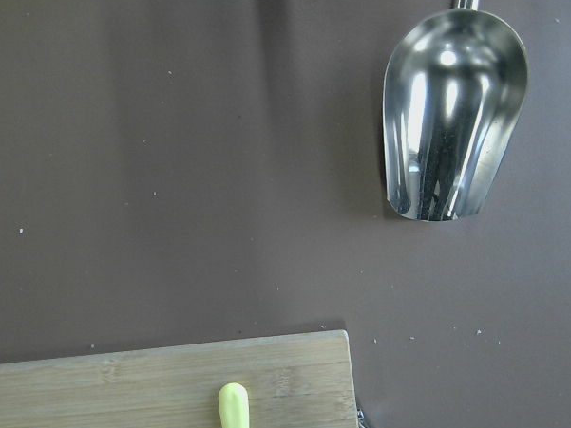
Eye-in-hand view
point (53, 153) depth value (inches): 14
point (237, 331) observed depth (inches): 14
point (190, 163) depth estimate (inches): 14
point (187, 267) range from camera (inches): 14
